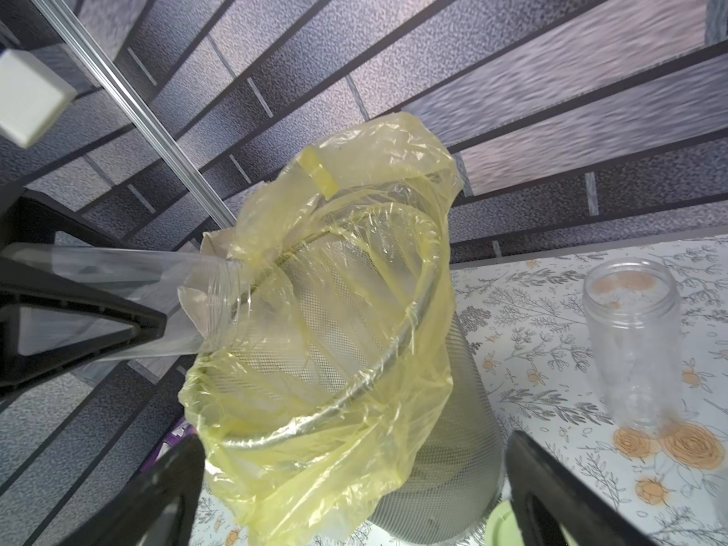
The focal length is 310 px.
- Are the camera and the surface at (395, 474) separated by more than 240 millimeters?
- no
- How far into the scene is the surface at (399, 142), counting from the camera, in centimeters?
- 25.8 centimeters
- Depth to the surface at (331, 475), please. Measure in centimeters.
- 16.7 centimeters
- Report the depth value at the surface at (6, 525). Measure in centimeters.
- 48.0 centimeters
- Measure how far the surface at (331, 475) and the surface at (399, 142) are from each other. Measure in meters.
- 0.230 meters
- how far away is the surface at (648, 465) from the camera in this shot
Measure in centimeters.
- 29.4 centimeters
